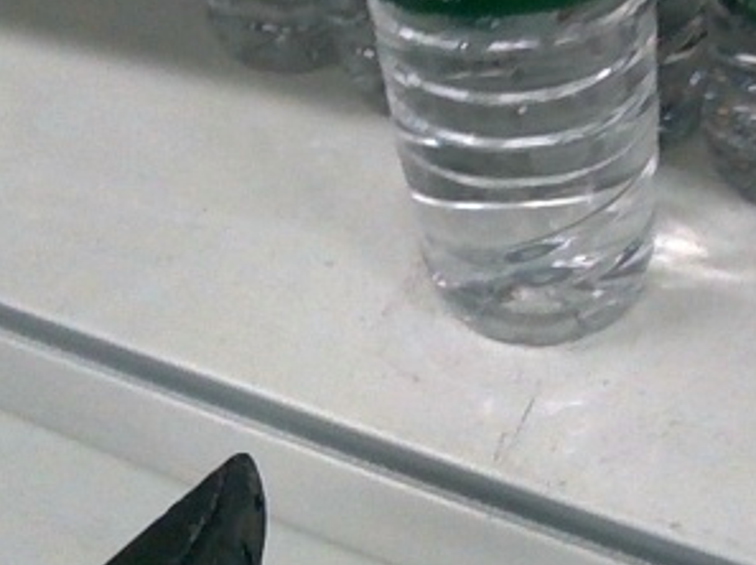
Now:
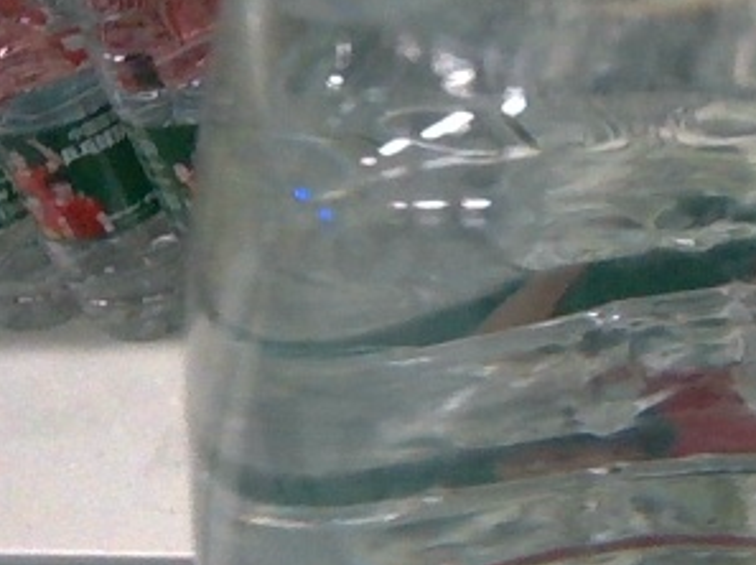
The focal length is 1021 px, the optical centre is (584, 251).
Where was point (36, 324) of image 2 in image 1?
[277, 65]
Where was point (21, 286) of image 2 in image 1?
[269, 9]
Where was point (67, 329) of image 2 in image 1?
[313, 81]
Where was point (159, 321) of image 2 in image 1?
hidden
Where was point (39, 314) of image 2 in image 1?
[283, 52]
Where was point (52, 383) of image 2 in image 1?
[282, 146]
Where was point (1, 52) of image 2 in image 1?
out of view
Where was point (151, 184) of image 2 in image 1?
out of view
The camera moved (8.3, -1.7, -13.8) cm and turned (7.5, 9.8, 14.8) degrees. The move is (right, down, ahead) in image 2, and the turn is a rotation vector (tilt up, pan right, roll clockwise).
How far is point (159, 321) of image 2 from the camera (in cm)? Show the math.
Same point in image 1: hidden, so can't triangulate
Depth by eye ≈ 45.7 cm
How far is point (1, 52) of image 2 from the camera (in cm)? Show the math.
Same point in image 1: out of view, so can't triangulate
Depth by eye ≈ 37.6 cm
